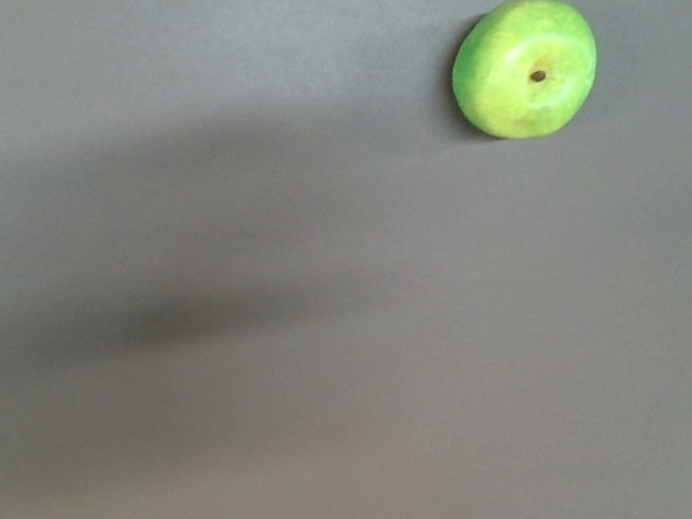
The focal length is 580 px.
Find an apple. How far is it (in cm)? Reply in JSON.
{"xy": [525, 69], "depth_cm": 33.6}
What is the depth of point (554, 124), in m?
0.352
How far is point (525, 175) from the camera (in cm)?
42.3
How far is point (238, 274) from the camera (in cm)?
44.1
